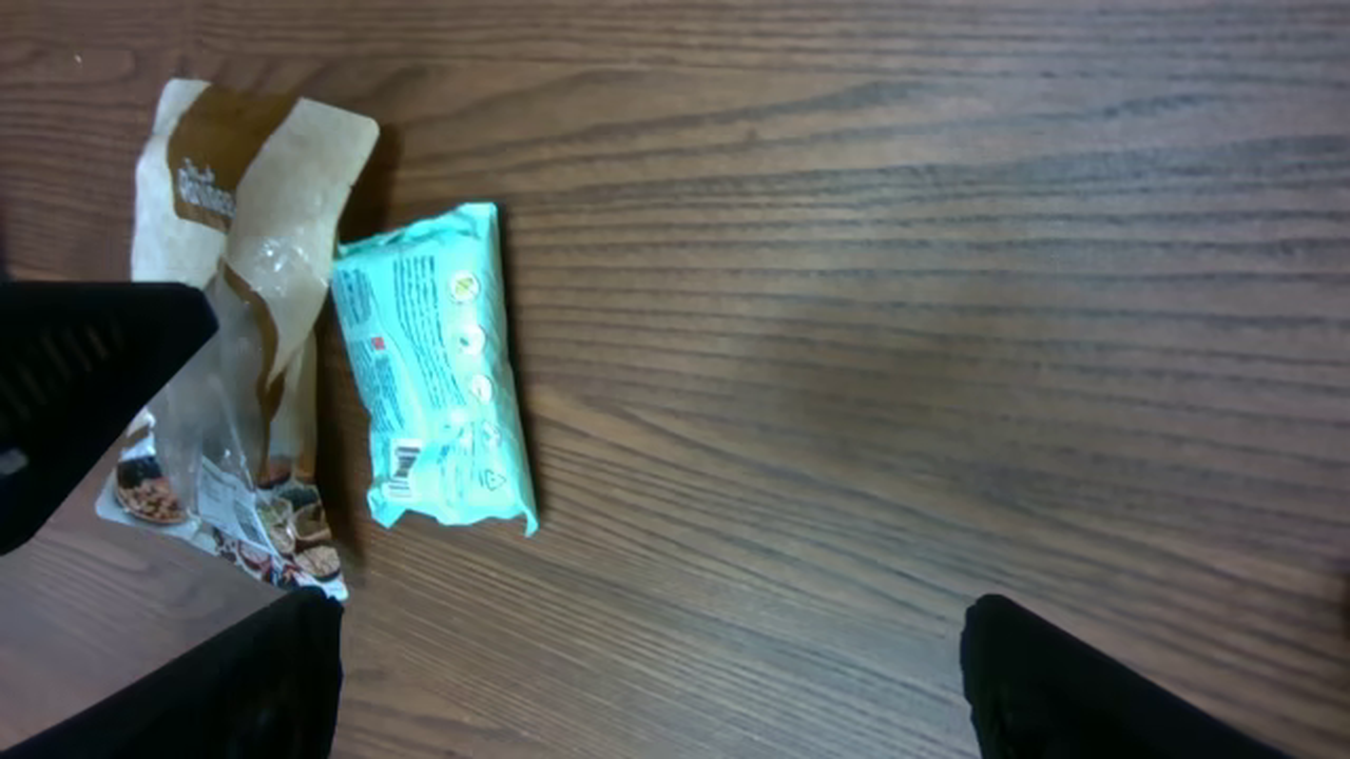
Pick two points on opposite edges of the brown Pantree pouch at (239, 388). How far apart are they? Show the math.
Physical size ≈ 21.8 cm
Edges: (220, 556), (275, 95)
Apparent size = √((275 − 220)² + (556 − 95)²) = 464 px
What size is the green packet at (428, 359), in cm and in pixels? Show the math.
Physical size ≈ 12.1 cm
Edges: (411, 226), (449, 523)
Apparent size = √((449 − 411)² + (523 − 226)²) = 299 px
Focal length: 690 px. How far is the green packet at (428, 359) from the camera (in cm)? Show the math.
Depth = focal length × physical size ÷ apparent size = 690 × 12.1 ÷ 299 = 27.9 cm
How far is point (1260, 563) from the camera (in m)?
0.187
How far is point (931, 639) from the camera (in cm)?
22.7
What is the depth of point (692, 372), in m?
0.246
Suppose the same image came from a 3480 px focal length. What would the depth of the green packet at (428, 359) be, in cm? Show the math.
Depth = focal length × physical size ÷ apparent size = 3480 × 12.1 ÷ 299 = 140.8 cm
